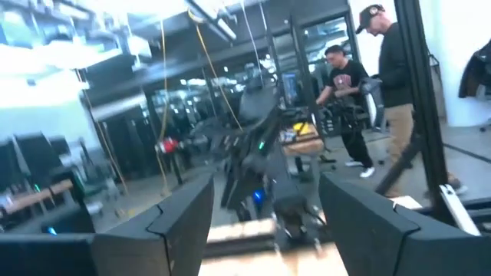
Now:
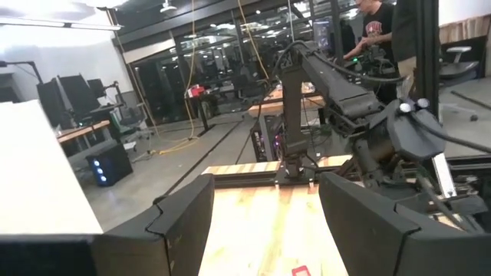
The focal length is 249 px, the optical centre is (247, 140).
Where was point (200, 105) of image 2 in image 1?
[173, 159]
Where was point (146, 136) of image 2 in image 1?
[113, 196]
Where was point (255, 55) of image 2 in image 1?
[226, 108]
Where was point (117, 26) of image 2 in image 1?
[86, 85]
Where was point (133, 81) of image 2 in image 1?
[100, 137]
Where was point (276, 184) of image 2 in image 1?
[276, 248]
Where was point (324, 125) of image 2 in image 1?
[303, 172]
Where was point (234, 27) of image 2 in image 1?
[205, 82]
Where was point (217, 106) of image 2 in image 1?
[190, 159]
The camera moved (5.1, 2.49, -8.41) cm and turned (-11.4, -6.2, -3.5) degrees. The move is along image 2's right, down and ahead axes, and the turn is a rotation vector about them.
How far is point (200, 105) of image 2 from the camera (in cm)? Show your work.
In image 1: (173, 159)
Lens distortion: small
Without the rotation = (173, 159) rotated by (11.4, 6.2, 3.5) degrees = (202, 106)
Shift in x = 202 − 200 = 2 px, too small to triangulate
Depth ≈ 514.5 cm
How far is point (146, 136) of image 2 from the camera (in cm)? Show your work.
In image 1: (113, 196)
Lens distortion: small
Without the rotation = (113, 196) rotated by (11.4, 6.2, 3.5) degrees = (147, 137)
Shift in x = 147 − 146 = 1 px, too small to triangulate
Depth ≈ 542.5 cm
